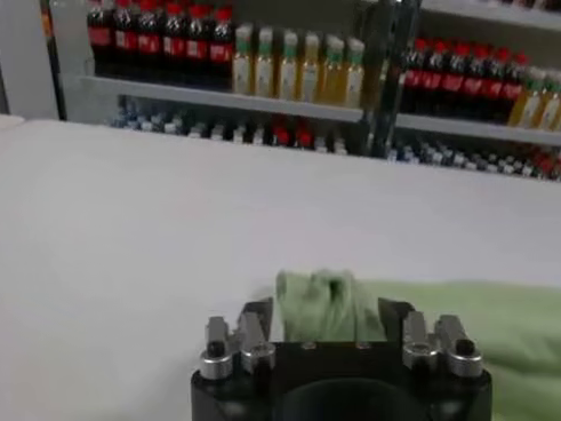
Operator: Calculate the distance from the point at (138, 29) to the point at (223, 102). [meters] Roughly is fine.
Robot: Roughly 0.32 meters.
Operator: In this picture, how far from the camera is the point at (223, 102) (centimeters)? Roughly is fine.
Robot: It's roughly 123 centimeters from the lens.
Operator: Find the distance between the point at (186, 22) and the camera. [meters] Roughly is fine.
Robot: Close to 1.17 meters.
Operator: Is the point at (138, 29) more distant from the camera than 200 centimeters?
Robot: no
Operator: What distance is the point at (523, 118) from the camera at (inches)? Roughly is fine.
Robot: Depth: 49 inches.
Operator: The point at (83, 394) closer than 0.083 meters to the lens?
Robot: no
